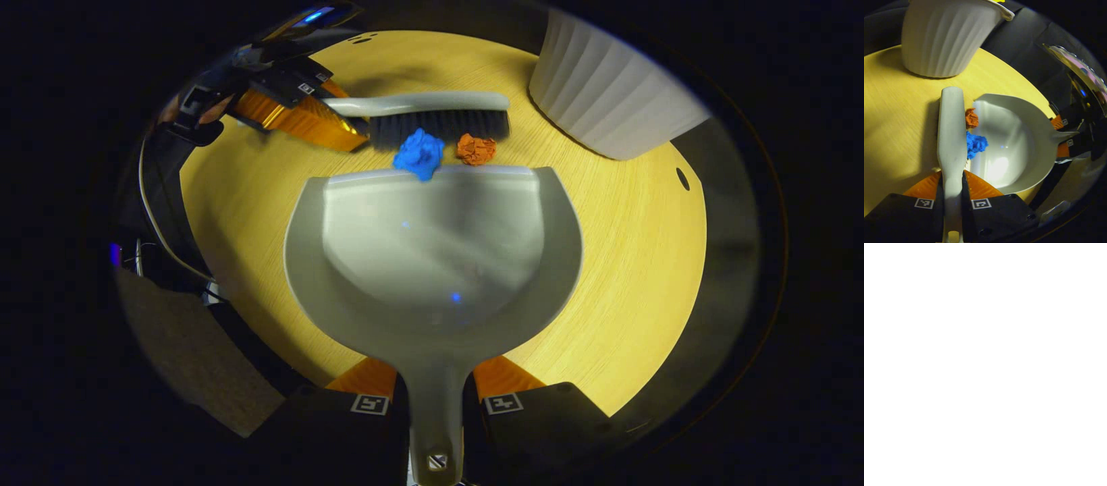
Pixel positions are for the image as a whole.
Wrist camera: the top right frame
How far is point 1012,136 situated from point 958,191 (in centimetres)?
14.5

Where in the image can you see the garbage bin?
(945,37)

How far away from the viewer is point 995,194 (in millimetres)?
85

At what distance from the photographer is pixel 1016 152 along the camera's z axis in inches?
7.75

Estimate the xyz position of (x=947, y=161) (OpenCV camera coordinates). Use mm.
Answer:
(-38, 49, 103)

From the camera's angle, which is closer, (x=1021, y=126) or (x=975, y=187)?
(x=975, y=187)

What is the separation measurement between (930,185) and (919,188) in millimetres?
13

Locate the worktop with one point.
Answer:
(870, 128)

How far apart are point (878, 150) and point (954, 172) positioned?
5.20 inches

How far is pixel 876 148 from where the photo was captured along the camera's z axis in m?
0.10

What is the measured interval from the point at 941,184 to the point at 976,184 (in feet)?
0.13

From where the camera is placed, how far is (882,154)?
0.10 m

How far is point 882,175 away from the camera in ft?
0.29

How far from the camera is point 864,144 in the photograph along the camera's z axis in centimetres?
8.6

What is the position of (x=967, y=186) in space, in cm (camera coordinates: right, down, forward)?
(-1.4, 8.0, 9.6)

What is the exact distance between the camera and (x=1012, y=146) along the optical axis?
0.20 meters

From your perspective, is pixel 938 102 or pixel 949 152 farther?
pixel 938 102

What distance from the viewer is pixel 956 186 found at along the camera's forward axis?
0.09 m

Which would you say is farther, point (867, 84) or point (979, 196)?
point (867, 84)

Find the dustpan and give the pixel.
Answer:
[1001,165]
